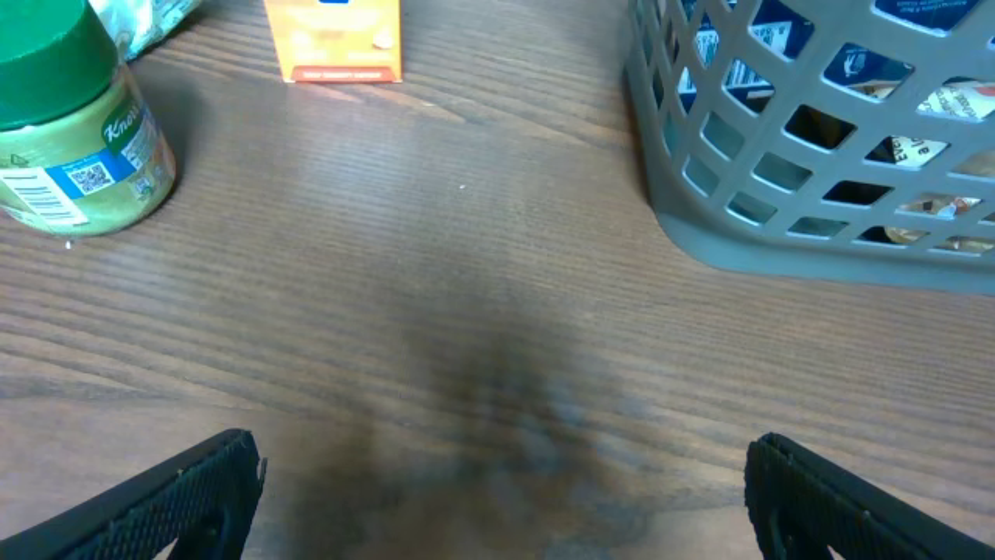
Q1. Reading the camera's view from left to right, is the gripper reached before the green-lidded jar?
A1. No

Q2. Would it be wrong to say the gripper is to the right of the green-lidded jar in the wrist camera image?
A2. No

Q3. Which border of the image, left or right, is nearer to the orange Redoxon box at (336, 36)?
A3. Left

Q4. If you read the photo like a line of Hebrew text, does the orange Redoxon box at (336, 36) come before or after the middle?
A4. After

